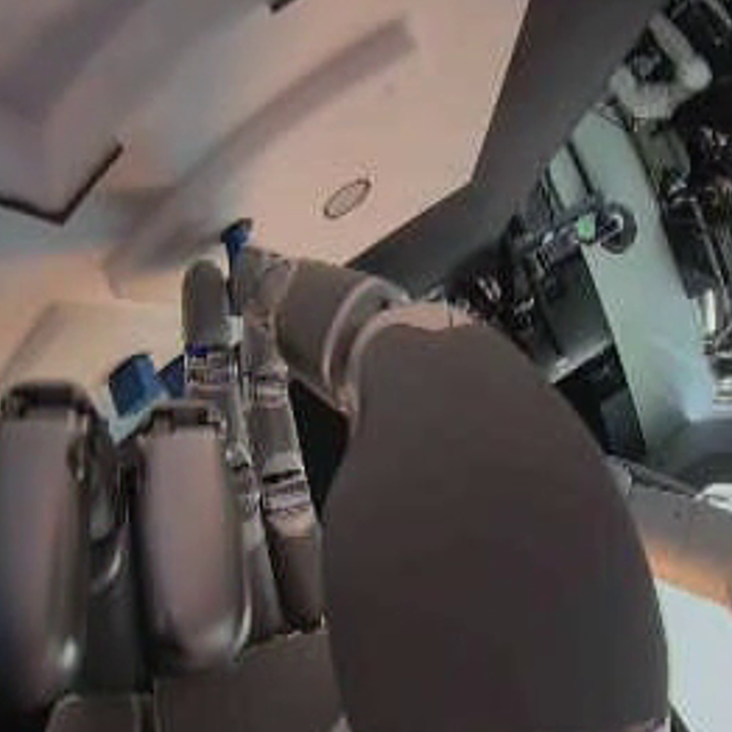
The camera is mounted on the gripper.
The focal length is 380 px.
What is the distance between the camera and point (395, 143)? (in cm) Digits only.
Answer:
14.6
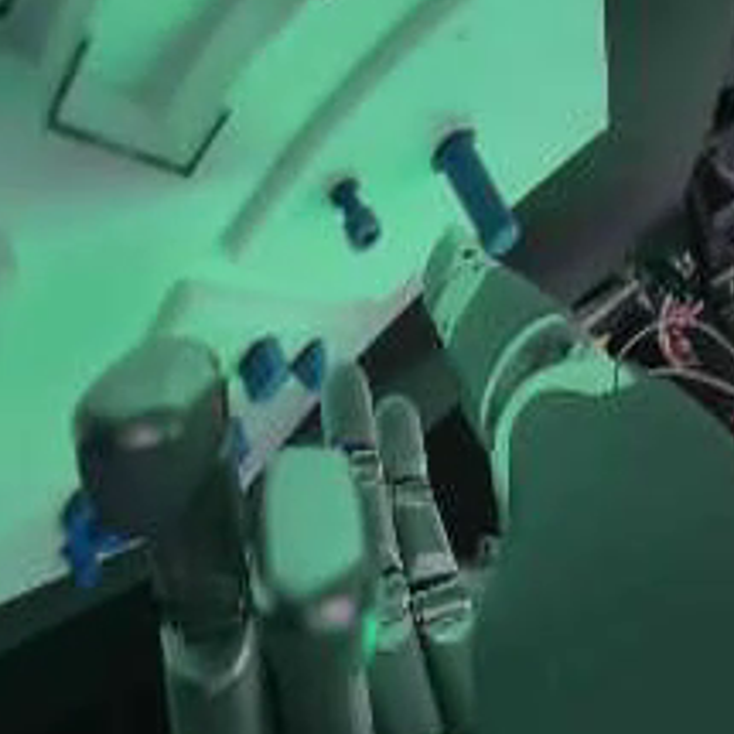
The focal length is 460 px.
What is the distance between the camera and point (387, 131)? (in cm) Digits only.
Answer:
16.6
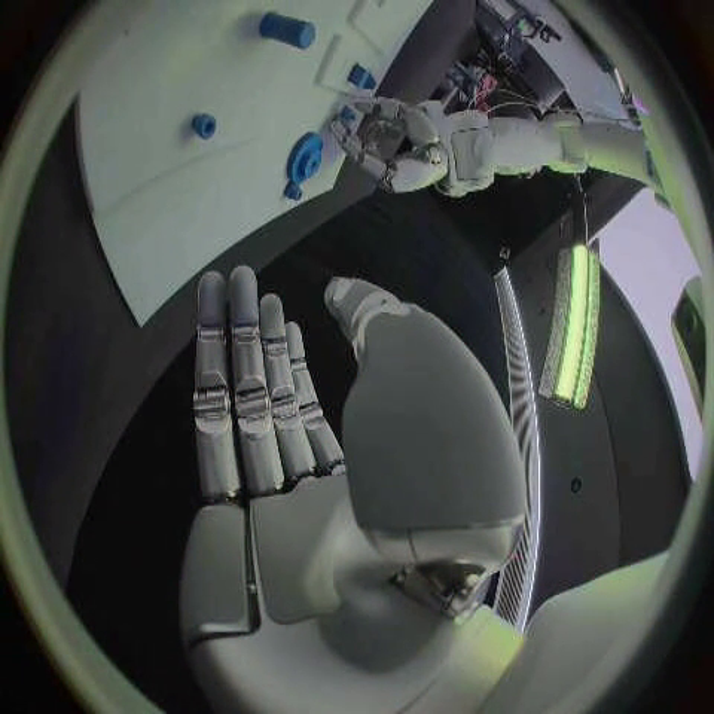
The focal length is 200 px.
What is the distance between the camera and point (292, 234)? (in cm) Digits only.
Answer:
36.6
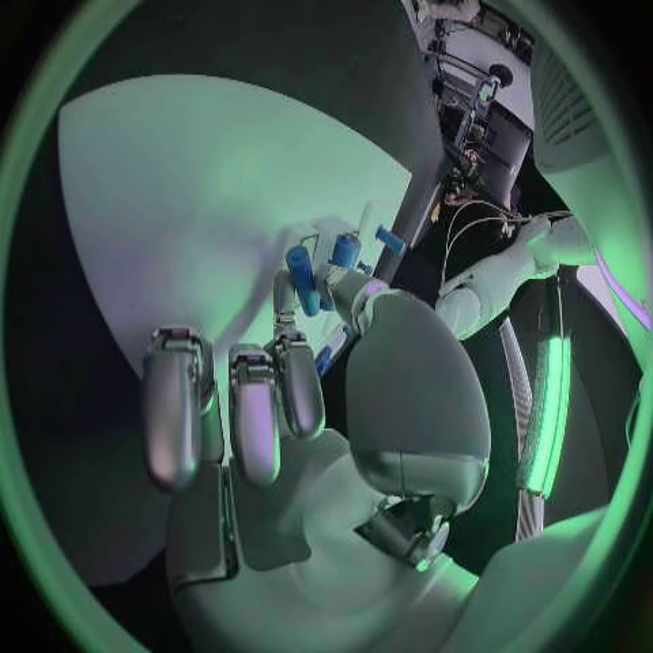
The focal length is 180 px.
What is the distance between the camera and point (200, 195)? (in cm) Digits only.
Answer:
6.3
